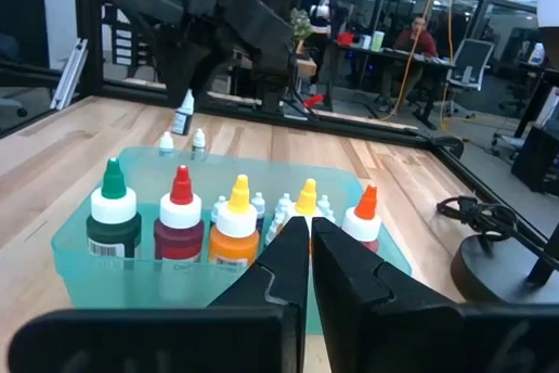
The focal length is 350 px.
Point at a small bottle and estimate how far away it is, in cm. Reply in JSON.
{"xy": [114, 221], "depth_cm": 21.6}
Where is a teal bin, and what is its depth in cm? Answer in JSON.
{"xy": [108, 282], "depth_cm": 21.9}
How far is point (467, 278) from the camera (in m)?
0.35
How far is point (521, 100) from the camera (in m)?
3.86
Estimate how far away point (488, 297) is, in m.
0.33
